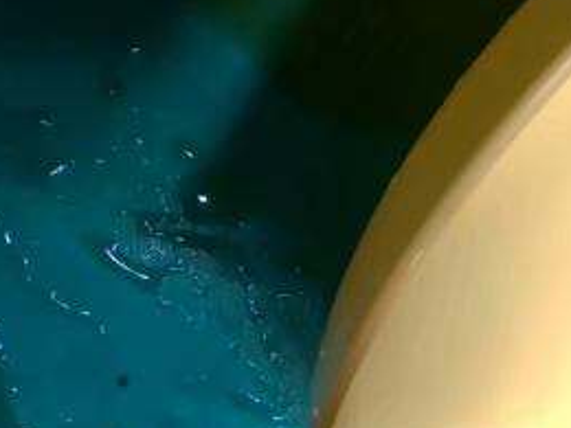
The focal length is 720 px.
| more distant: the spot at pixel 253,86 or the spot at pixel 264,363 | spot at pixel 264,363 |
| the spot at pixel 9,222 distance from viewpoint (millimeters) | 101 |
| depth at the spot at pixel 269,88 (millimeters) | 94 |
